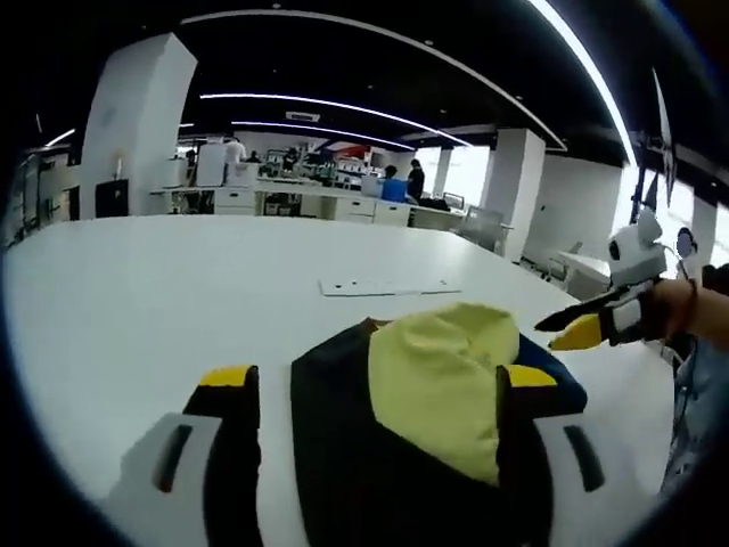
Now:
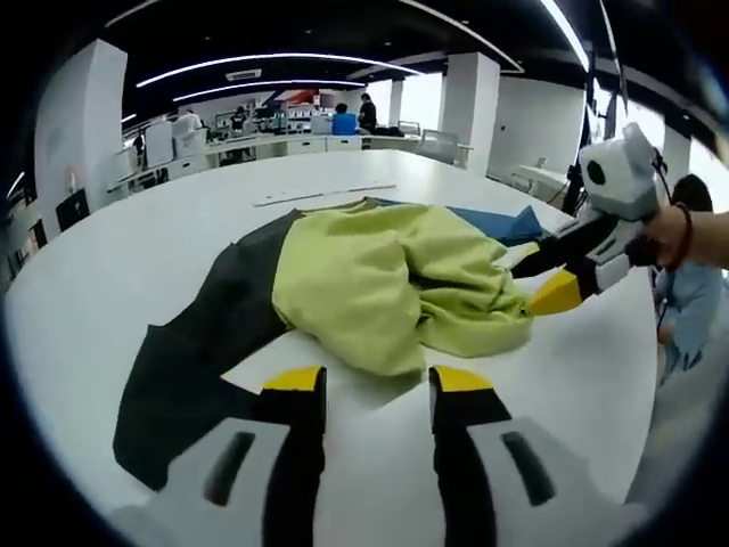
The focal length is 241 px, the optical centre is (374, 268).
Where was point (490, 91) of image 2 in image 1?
[534, 169]
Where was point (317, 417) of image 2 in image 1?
on the gripper
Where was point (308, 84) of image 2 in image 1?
[361, 139]
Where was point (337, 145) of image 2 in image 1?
[386, 211]
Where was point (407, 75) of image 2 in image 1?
[456, 145]
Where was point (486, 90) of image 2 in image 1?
[531, 168]
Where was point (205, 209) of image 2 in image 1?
[261, 279]
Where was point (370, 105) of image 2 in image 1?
[419, 172]
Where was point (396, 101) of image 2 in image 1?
[443, 170]
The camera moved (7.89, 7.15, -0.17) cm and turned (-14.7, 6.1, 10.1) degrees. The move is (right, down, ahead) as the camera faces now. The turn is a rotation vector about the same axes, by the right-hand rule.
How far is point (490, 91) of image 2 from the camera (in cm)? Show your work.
Match in image 1: (534, 169)
Lens distortion: too large to triangulate
Estimated depth ~ 317.6 cm
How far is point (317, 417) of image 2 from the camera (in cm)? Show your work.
Match in image 1: it moves with the camera, so can't triangulate
Estimated depth ~ 7.5 cm
